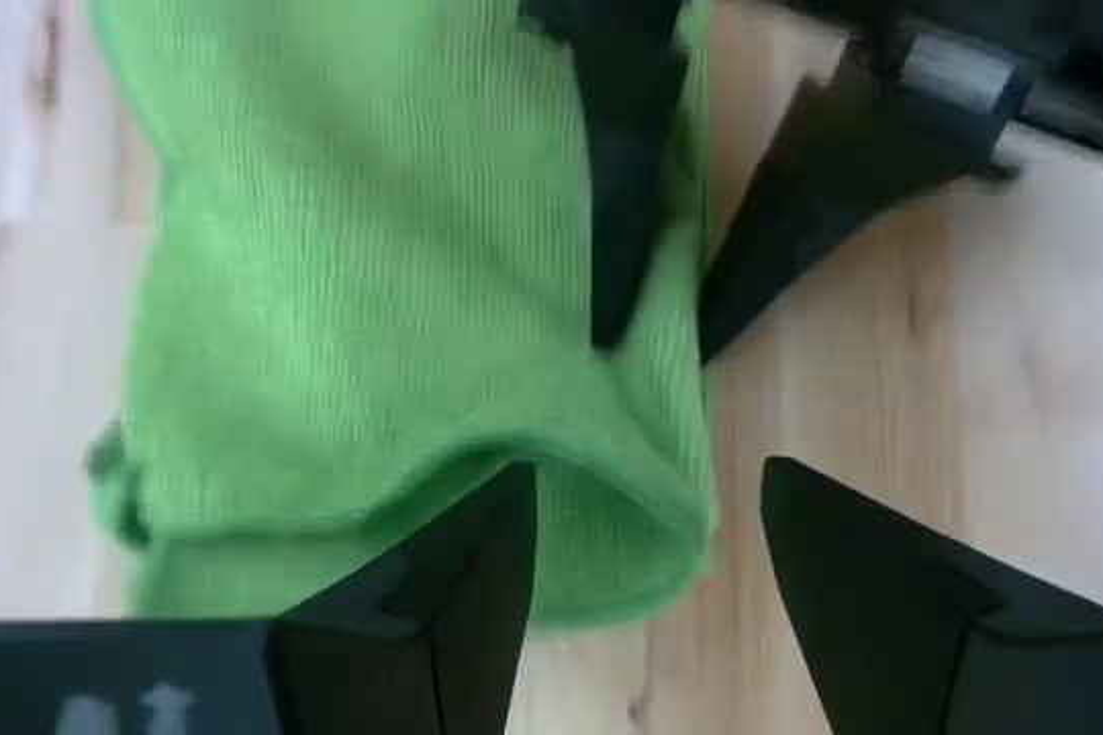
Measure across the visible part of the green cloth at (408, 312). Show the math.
True size ≈ 13.6 cm
Edges: (137, 312), (693, 312)
Size in pixels = 693 − 137 = 556 px
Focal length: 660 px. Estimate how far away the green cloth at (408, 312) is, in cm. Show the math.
Distance from the camera = focal length × true size ÷ size in pixels = 660 × 13.6 ÷ 556 = 16.1 cm
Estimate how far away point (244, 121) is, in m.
0.161
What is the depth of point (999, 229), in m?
0.170
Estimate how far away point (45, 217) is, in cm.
18.7
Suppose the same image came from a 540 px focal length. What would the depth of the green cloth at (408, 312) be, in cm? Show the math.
Distance from the camera = focal length × true size ÷ size in pixels = 540 × 13.6 ÷ 556 = 13.2 cm
